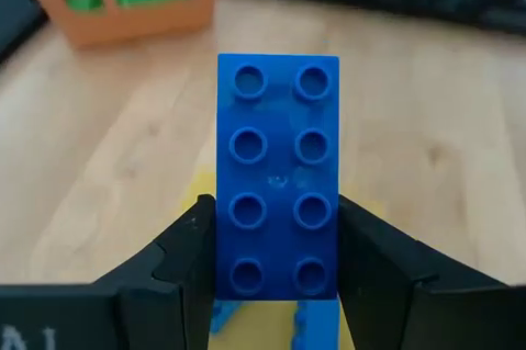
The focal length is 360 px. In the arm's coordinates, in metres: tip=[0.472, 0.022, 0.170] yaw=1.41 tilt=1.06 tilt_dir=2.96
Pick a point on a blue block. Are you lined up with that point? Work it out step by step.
Blue block: at (277, 88)
Where the gripper would land if lowered vertically: (270, 217)
Gap right in the image ≈ 0.000 m
Gap up in the image ≈ 0.019 m
Image right, in the arm's axes = (cos(yaw), sin(yaw)) = (cos(1.41), sin(1.41)) = (0.160, 0.987)
Image up, in the arm's axes = (-sin(yaw), cos(yaw)) = (-0.987, 0.160)
Move = gap right × image right + gap up × image up = 0.000 × (0.160, 0.987) + 0.019 × (-0.987, 0.160) = (-0.019, 0.003) m
Target = tip + move = (0.472, 0.022) + (-0.019, 0.003) = (0.453, 0.025) m
Distance to move = √((-0.019)² + 0.003²) = 0.019 m
Lined up (within 0.02 m)? 0.019 < 0.02, so yes
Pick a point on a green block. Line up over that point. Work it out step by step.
Green block: at (85, 0)
Where the gripper would land if lowered vertically: (270, 217)
Gap right in the image ≈ -0.187 m
Gap up in the image ≈ 0.352 m
Image right, in the arm's axes = (cos(yaw), sin(yaw)) = (cos(1.41), sin(1.41)) = (0.160, 0.987)
Image up, in the arm's axes = (-sin(yaw), cos(yaw)) = (-0.987, 0.160)
Move = gap right × image right + gap up × image up = -0.187 × (0.160, 0.987) + 0.352 × (-0.987, 0.160) = (-0.377, -0.128) m
Target = tip + move = (0.472, 0.022) + (-0.377, -0.128) = (0.095, -0.106) m
Distance to move = √((-0.377)² + (-0.128)²) = 0.398 m
Lined up to begin with (within 0.02 m)? 0.398 ≥ 0.02, so no
